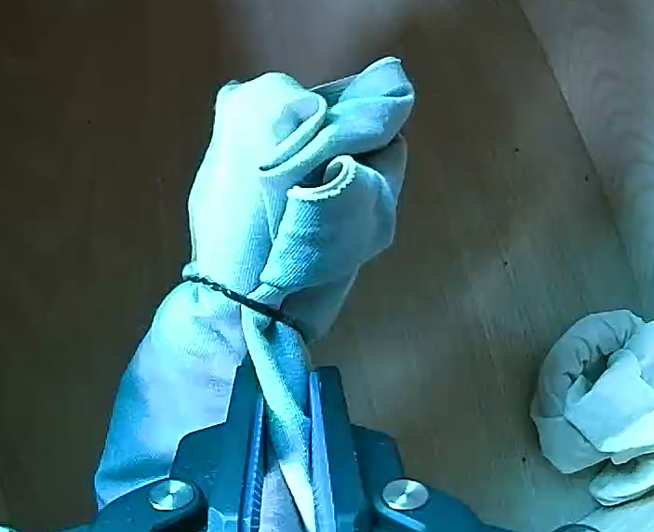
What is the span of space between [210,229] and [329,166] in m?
0.027

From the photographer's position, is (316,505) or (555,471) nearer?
(316,505)

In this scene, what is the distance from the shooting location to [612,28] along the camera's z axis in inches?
9.32

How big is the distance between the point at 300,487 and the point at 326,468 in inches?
0.75

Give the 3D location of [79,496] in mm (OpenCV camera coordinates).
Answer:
(-87, 84, 179)

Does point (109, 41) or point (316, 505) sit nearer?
point (316, 505)

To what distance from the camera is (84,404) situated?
18.6 centimetres

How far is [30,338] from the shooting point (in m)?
0.184

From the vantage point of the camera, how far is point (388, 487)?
0.266 feet

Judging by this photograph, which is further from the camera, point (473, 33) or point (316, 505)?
point (473, 33)

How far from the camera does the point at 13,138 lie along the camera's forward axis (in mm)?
197

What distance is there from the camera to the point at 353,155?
0.363 feet

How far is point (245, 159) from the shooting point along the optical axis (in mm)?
109

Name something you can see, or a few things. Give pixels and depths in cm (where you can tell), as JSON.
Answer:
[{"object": "dark band", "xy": [239, 298]}, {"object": "pale roll", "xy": [625, 400], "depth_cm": 21.6}, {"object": "drawer", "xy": [653, 102], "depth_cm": 23.0}]

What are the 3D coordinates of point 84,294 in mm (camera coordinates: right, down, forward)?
(-87, 11, 193)

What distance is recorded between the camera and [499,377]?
0.233m

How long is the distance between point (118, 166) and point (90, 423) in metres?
0.097
